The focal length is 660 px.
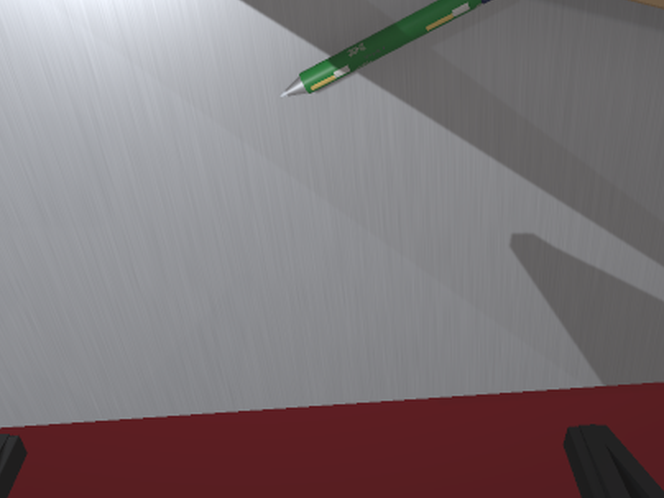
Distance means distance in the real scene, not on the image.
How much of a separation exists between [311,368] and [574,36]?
0.748 ft

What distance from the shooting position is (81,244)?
0.350 metres

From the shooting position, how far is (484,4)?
0.280m

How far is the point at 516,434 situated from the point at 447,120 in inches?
46.14

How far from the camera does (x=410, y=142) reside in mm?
319

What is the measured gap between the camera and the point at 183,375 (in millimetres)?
398

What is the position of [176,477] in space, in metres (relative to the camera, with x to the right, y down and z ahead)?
(-0.342, 0.502, 1.424)

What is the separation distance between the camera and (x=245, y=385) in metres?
0.402

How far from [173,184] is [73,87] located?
64 mm

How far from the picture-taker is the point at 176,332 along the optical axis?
381 mm

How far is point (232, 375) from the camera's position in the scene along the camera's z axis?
0.398 m

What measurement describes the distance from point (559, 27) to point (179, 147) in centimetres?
18.3

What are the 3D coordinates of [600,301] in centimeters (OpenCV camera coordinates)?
(15.0, 2.9, 36.8)

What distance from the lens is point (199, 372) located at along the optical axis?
15.61 inches
